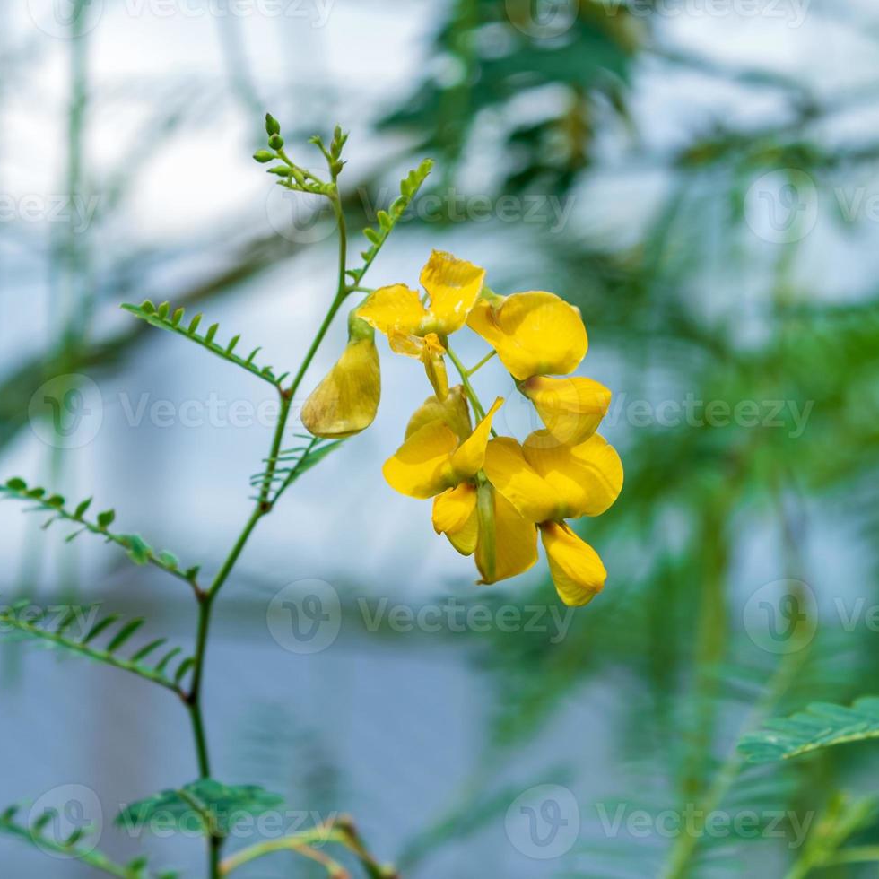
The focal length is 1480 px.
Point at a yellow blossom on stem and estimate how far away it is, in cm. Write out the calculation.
Pixel: (347, 388)
Edges: (327, 437), (372, 326)
Size in the image = √((372 - 327)² + (437 - 326)²) = 120 px
Real size ≈ 1.5 cm
Distance from the camera = focal length · real size / size in the image = 1480 · 1.5 / 120 = 18.5 cm
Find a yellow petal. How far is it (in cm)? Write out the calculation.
Pixel: (533, 333)
Edges: (471, 312), (587, 350)
Size in the image = √((587 - 471)² + (350 - 312)²) = 122 px
Real size ≈ 1.7 cm
Distance from the camera = focal length · real size / size in the image = 1480 · 1.7 / 122 = 20.6 cm
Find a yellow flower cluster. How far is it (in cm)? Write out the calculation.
Pixel: (474, 456)
Edges: (389, 286), (602, 586)
Size in the image = √((602 - 389)² + (586 - 286)²) = 368 px
Real size ≈ 4.9 cm
Distance from the camera = focal length · real size / size in the image = 1480 · 4.9 / 368 = 19.7 cm
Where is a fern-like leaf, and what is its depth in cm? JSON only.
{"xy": [66, 634], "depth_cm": 22.2}
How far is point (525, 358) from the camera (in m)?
0.200
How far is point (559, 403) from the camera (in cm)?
19.5
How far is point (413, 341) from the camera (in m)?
0.194
